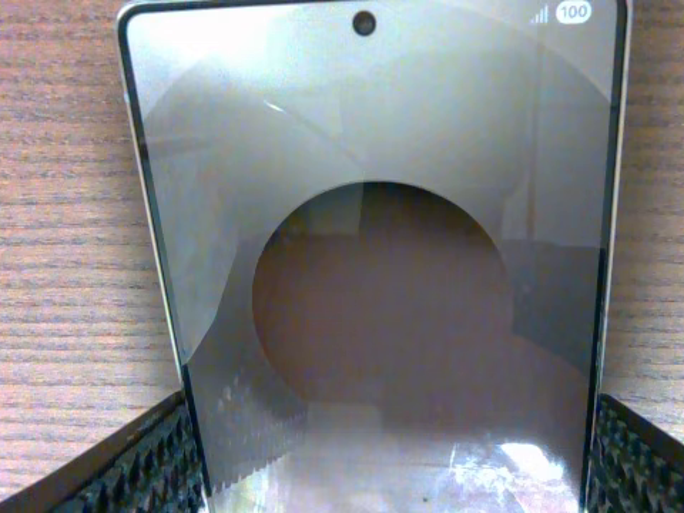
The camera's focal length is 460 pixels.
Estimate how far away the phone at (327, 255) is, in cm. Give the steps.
Physical size ≈ 7.7 cm
Endpoints: (157, 255), (610, 255)
Size in the image = 610 − 157 = 453 px
Distance = focal length × physical size / size in the image = 460 × 7.7 / 453 = 7.8 cm
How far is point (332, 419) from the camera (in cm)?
8.7
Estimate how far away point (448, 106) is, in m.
0.070
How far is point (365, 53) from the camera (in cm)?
6.8
